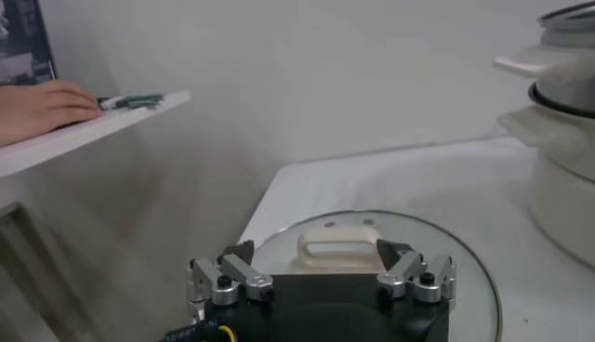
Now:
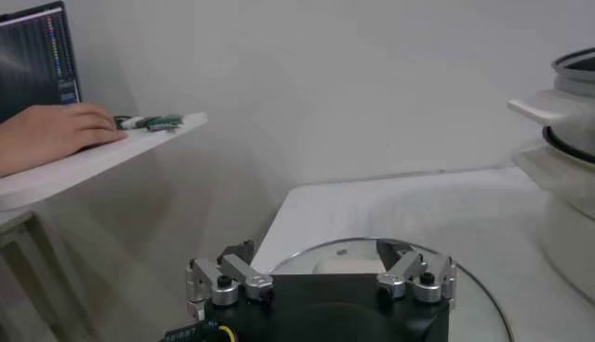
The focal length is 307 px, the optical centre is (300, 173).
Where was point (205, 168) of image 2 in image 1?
[192, 151]
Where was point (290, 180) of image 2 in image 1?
[279, 160]
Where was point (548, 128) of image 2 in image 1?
[533, 87]
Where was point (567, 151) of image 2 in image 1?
[552, 107]
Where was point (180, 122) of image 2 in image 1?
[162, 99]
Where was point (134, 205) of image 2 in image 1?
[122, 192]
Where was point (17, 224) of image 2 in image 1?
[2, 215]
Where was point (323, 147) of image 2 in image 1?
[311, 124]
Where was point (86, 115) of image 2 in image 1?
[60, 93]
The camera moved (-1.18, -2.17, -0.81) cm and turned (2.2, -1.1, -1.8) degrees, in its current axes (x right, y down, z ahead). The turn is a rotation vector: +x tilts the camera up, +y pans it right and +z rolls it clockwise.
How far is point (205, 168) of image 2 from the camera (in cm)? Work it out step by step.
In image 1: (192, 151)
Lens distortion: small
Without the rotation = (192, 151) rotated by (-2.2, 1.1, 1.8) degrees = (199, 160)
Parallax in y = 160 − 168 = -8 px, too small to triangulate
Estimated depth ≈ 74.3 cm
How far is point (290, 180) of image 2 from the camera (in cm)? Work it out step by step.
In image 1: (279, 160)
Lens distortion: small
Without the rotation = (279, 160) rotated by (-2.2, 1.1, 1.8) degrees = (285, 171)
Parallax in y = 171 − 180 = -9 px, too small to triangulate
Estimated depth ≈ 70.7 cm
